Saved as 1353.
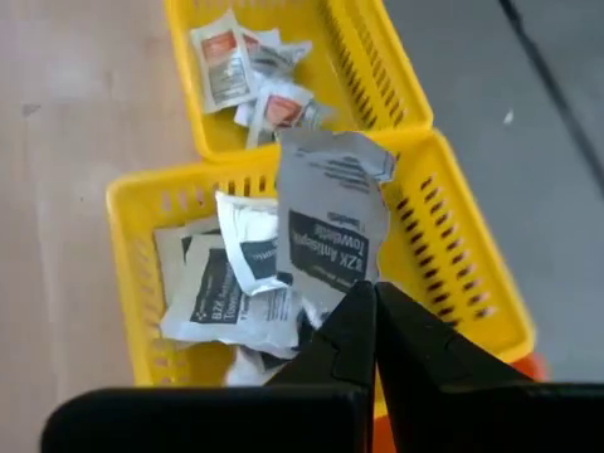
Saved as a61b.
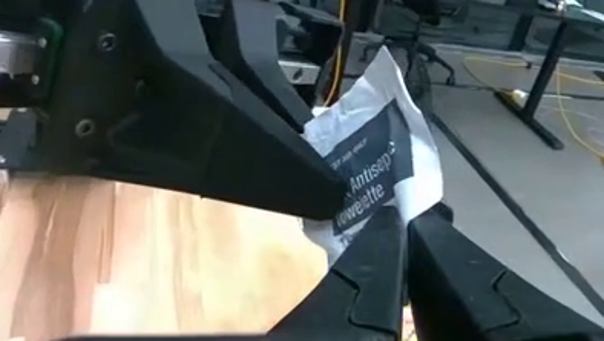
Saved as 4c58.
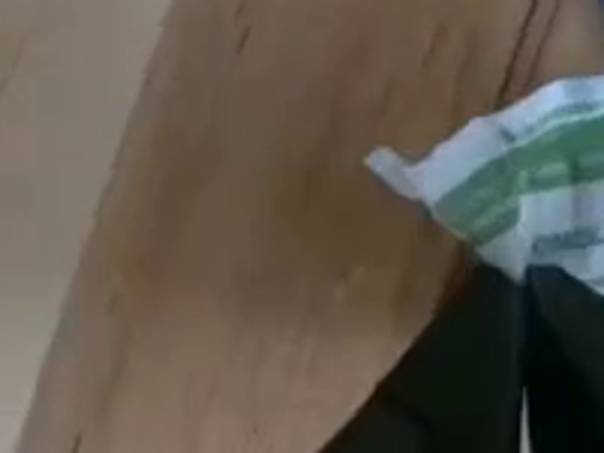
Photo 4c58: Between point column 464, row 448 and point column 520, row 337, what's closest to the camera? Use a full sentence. Out of point column 464, row 448 and point column 520, row 337, closest to the camera is point column 464, row 448.
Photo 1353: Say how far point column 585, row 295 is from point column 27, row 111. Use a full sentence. Between point column 585, row 295 and point column 27, row 111, the distance is 1032 millimeters.
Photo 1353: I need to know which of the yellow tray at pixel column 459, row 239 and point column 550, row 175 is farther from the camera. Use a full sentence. Measured from the camera, the farther of the yellow tray at pixel column 459, row 239 and point column 550, row 175 is point column 550, row 175.
